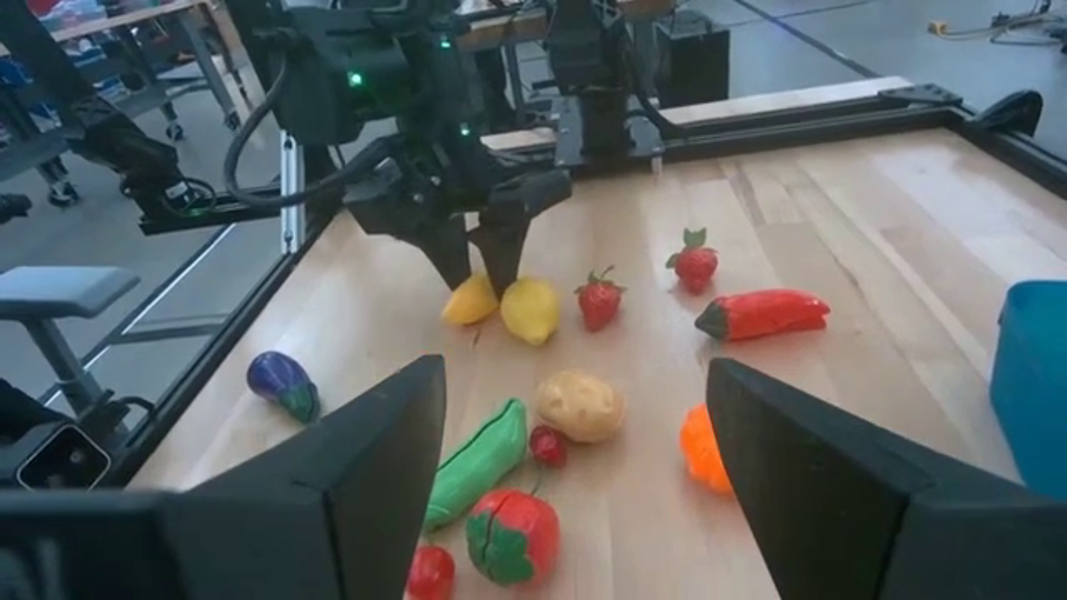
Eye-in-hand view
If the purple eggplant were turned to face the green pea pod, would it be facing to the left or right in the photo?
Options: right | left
right
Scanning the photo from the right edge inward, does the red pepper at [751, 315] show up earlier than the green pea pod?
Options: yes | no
yes
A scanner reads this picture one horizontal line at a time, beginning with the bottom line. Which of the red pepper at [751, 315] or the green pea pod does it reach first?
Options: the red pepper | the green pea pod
the green pea pod
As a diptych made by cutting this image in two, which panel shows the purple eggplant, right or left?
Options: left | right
left
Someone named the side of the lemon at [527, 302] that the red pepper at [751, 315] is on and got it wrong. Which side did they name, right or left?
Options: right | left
left
